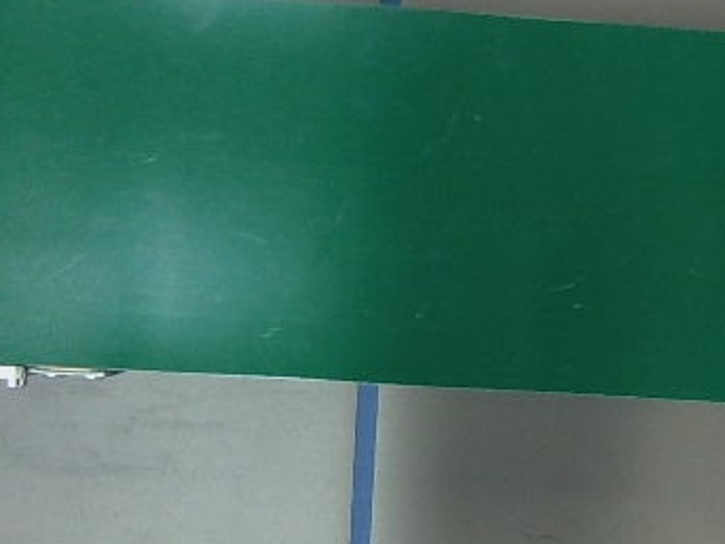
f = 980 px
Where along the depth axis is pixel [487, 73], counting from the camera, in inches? Its depth is about 15.2 inches.
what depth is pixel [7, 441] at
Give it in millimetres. The depth is 480 millimetres.
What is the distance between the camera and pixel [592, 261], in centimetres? I'd estimate 38.5 centimetres.
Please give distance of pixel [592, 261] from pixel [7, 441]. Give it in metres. I'd say 0.287 metres.
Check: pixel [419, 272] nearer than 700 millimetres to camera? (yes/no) Yes.
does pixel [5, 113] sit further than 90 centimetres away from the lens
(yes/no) No.
